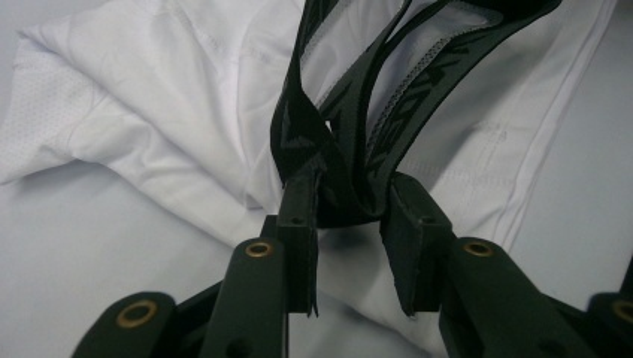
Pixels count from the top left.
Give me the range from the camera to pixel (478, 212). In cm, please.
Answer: Around 12.4 cm
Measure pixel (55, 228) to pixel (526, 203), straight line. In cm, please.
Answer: Around 19.5 cm
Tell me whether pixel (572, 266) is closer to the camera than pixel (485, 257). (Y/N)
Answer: N
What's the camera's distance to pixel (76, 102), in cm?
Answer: Around 15.6 cm
